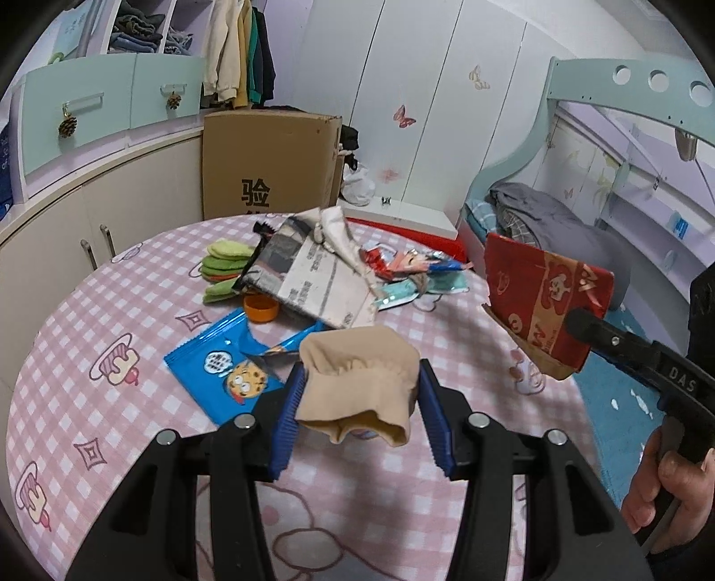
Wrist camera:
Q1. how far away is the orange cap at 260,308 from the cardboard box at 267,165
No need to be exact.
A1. around 74 cm

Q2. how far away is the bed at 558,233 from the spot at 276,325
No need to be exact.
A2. around 128 cm

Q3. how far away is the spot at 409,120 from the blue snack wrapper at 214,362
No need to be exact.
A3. around 154 cm

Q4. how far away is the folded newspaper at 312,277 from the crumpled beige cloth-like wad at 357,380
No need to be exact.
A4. around 14 cm

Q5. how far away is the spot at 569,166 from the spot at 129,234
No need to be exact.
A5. around 225 cm

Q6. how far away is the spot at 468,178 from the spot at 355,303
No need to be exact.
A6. around 156 cm

